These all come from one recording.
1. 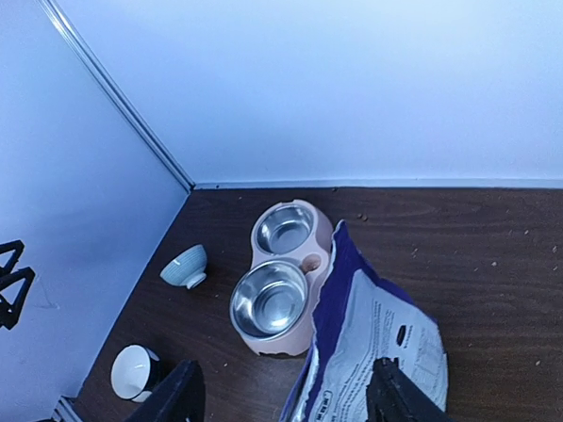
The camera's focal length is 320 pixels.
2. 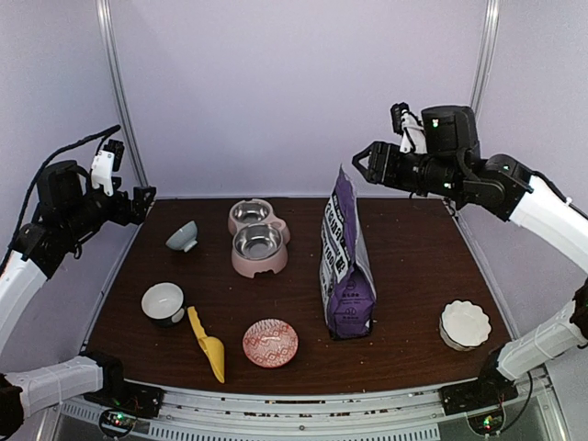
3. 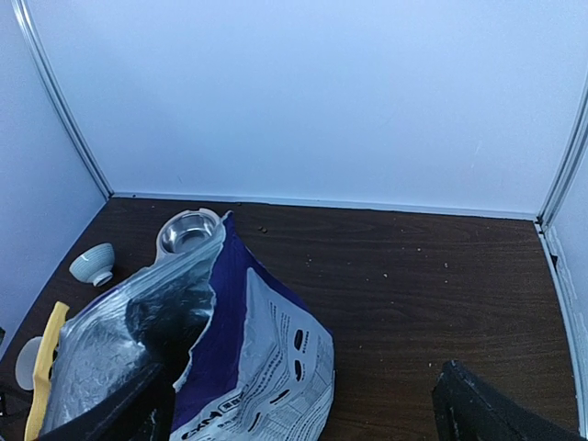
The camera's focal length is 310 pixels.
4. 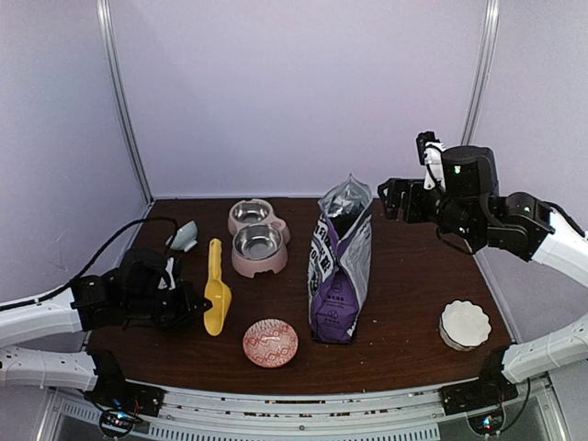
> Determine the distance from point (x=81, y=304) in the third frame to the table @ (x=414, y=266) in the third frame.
67.7 centimetres
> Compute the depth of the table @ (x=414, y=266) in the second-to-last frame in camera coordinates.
51.4 centimetres
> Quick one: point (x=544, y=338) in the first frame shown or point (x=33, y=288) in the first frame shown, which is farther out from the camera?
point (x=33, y=288) in the first frame shown
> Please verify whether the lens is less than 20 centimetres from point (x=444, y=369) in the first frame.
nope
